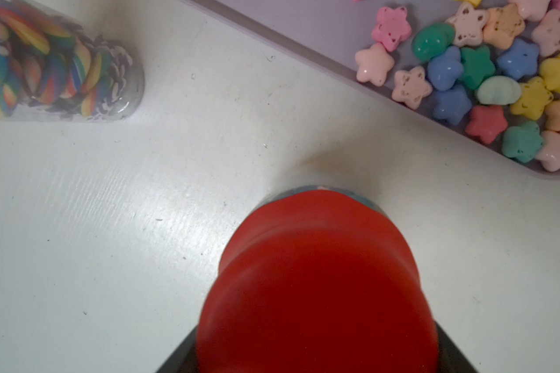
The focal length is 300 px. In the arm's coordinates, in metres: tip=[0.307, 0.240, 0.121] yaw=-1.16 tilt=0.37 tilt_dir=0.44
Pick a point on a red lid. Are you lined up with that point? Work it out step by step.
Red lid: at (319, 335)
Spot straight below the gripper: (308, 341)
Offset right in the picture ≈ 0.002 m
Offset up in the picture ≈ 0.017 m
Picture right, in the arm's axes = (cos(yaw), sin(yaw)) = (cos(-1.16), sin(-1.16)) = (0.399, -0.917)
Picture up, in the arm's axes = (-sin(yaw), cos(yaw)) = (0.917, 0.399)
Move = offset right * picture right + offset up * picture up = 0.002 * (0.399, -0.917) + 0.017 * (0.917, 0.399) = (0.016, 0.005) m
New position = tip + move = (0.307, 0.240) + (0.016, 0.005) = (0.323, 0.245) m
Distance to move = sqrt(0.016^2 + 0.005^2) = 0.017 m
Lined up (within 0.02 m)? 0.017 < 0.02, so yes
